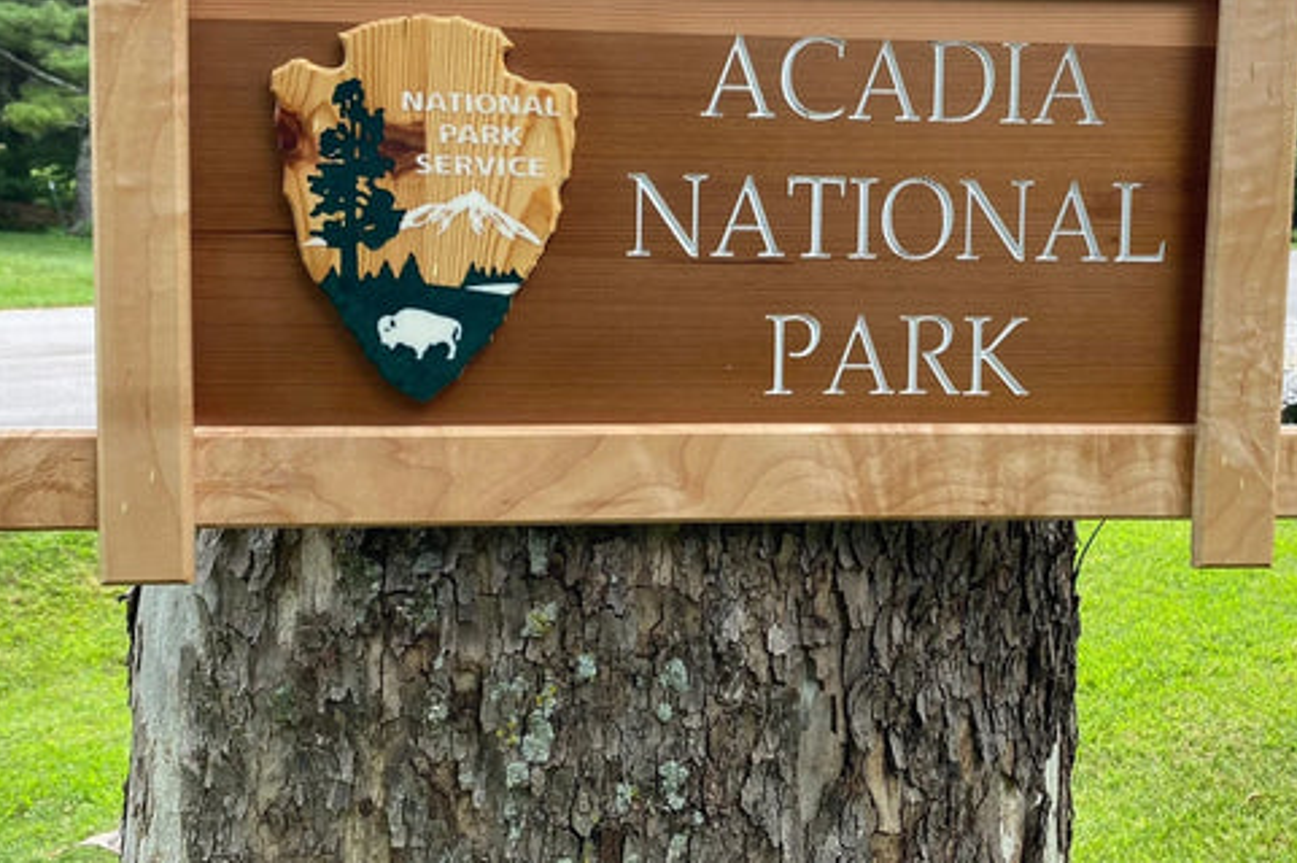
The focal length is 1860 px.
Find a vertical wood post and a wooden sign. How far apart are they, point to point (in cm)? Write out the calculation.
Vertical wood post: pixel (141, 190), depth ≈ 104.4 cm
Wooden sign: pixel (675, 195), depth ≈ 108.4 cm
Gap in the image plane ≈ 30.0 cm
Depth gap = 108.4 - 104.4 = 4.0 cm
Distance = √(gap in the image plane² + depth gap²) = √(30.0² + 4.0²) = 30.3 cm
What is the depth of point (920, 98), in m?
1.099
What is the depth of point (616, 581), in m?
1.086
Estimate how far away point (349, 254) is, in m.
1.059
